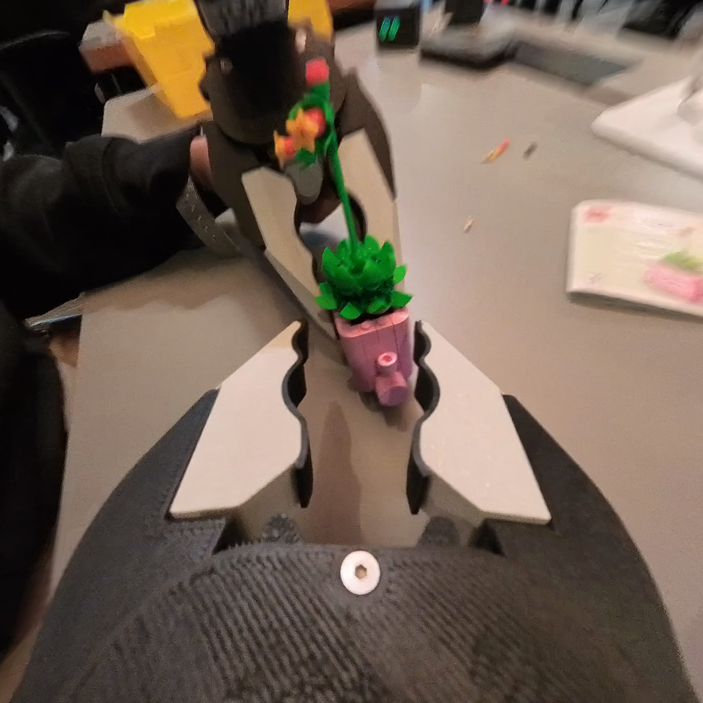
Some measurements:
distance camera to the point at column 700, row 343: 18.1 cm
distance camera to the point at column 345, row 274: 14.1 cm
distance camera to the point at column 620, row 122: 32.3 cm
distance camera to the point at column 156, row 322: 25.5 cm
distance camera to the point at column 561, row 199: 27.3 cm
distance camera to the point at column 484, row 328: 20.9 cm
